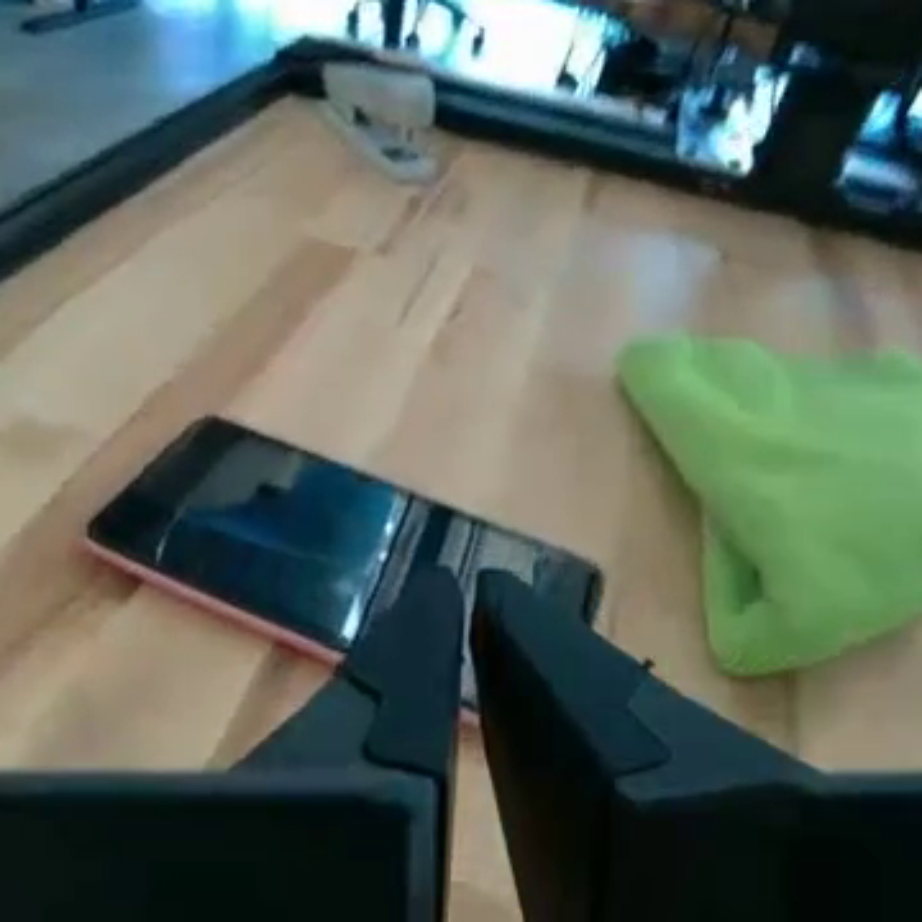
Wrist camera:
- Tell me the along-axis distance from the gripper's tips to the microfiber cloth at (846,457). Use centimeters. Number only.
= 16.8
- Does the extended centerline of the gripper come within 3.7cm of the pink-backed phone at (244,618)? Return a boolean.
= false
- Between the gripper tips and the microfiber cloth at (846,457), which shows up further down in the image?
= the gripper tips
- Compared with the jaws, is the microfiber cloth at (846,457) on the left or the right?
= right
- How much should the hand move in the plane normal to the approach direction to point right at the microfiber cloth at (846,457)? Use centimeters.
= 14.2 to the right, 3.6 down
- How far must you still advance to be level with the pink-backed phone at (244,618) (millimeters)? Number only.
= 112
